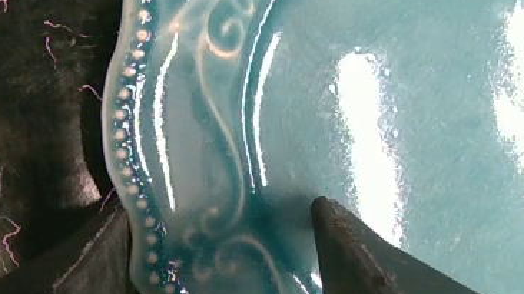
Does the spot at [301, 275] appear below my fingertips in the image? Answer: Yes.
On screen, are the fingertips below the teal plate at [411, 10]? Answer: Yes.
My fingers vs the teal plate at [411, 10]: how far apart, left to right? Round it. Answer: I'd say 0.05 m to the right.
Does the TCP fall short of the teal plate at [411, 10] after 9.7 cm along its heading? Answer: No
